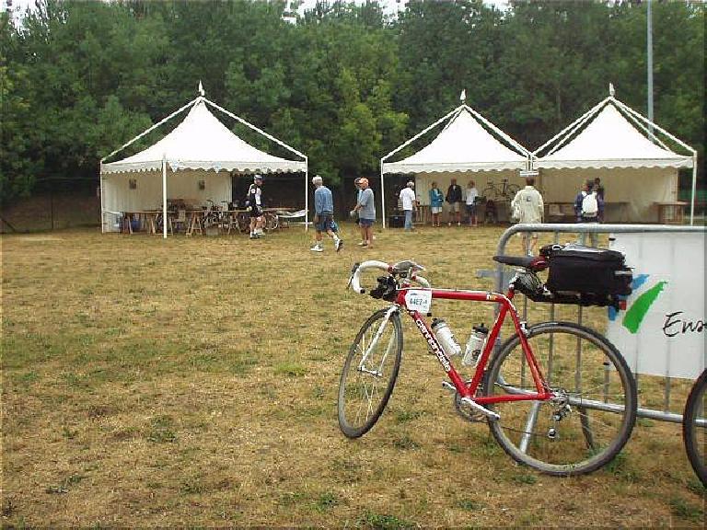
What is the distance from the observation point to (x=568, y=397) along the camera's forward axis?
4.30 m

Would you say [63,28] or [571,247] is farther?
[63,28]

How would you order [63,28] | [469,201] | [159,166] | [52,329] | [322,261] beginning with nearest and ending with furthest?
[52,329]
[322,261]
[159,166]
[469,201]
[63,28]

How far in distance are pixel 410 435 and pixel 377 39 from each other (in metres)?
37.7

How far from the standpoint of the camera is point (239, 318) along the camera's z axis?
9.30 meters

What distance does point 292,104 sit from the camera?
3609 centimetres

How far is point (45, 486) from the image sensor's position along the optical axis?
4.36 m

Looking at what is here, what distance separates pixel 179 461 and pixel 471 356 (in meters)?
1.80

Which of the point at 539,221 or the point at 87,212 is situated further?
the point at 87,212

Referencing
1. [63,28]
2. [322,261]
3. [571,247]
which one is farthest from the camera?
[63,28]

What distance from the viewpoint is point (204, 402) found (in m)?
5.86

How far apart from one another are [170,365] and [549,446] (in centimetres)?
363

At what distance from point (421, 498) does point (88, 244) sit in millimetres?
18990

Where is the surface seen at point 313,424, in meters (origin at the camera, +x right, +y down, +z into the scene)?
(-0.26, 1.05, 5.28)

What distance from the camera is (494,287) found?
4.80 meters

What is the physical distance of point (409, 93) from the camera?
1609 inches

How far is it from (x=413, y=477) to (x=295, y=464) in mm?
695

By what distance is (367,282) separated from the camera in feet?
39.1

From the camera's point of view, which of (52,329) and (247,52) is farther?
(247,52)

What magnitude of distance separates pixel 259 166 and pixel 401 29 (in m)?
25.0

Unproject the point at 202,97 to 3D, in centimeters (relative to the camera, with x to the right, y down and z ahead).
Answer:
(-499, -554, 2656)

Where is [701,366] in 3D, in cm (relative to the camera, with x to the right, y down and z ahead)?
(179, 52, 412)

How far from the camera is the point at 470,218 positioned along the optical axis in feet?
93.1
